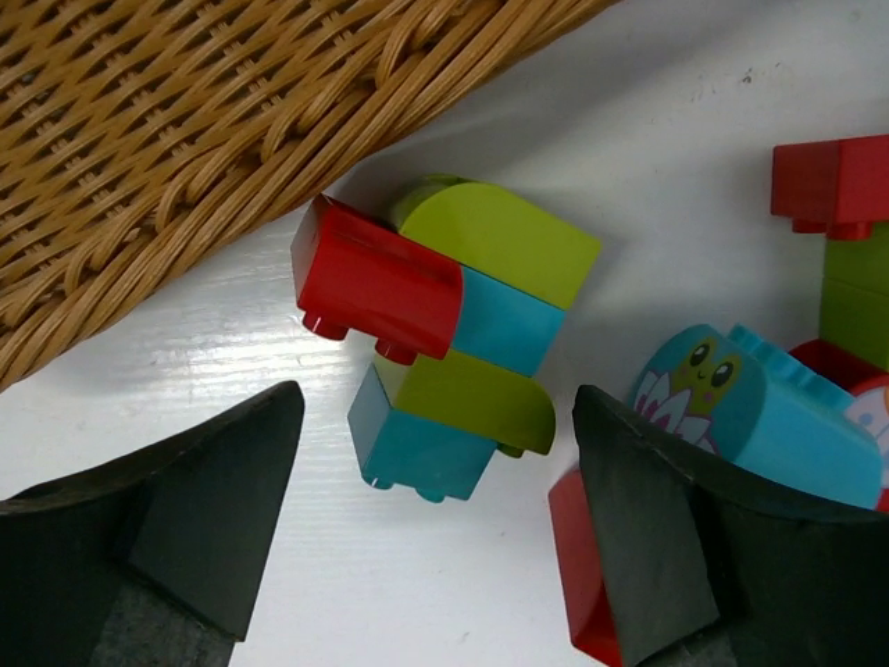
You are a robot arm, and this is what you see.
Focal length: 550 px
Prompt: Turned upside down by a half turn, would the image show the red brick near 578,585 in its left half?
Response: yes

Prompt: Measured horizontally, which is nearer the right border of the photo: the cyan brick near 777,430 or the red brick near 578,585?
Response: the cyan brick

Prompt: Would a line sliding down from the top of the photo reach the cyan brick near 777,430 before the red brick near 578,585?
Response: yes

